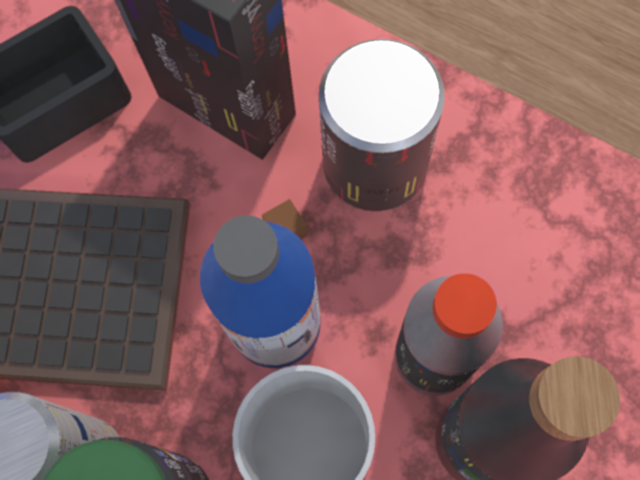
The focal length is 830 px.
> How far off is the tray seen at <50, 73> from the can seen at <379, 122>? Roughly is fine.
276 mm
> Report the depth value at pixel <247, 369>. Roughly is fine.
550 mm
> In this picture, how far from the camera is the tray seen at <50, 73>? Roughly is fine.
617 mm
> Depth-wise, which is further back, the can seen at <379, 122> or pixel <116, 18>?
pixel <116, 18>
> Camera-to-bottle seen at <262, 291> range? Roughly is fine.
411 mm
